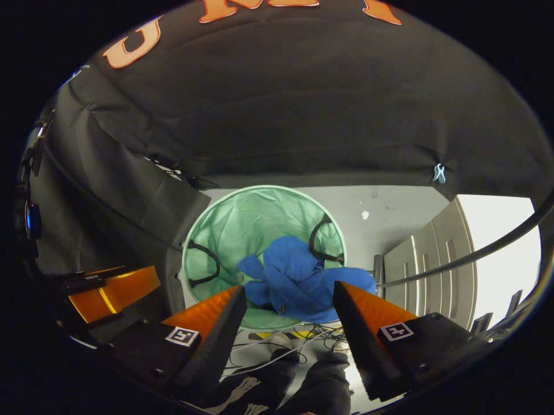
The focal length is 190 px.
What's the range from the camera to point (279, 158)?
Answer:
Roughly 91.8 cm from the viewpoint.
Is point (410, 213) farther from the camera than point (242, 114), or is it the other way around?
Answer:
Looks like point (410, 213).
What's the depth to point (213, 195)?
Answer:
Around 118.6 cm.
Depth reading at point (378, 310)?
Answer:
Depth: 8.7 cm.
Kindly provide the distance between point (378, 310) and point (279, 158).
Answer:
I get 90.6 cm.
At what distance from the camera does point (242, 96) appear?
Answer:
Roughly 56.0 cm from the viewpoint.
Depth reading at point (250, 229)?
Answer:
It's about 62.2 cm away.
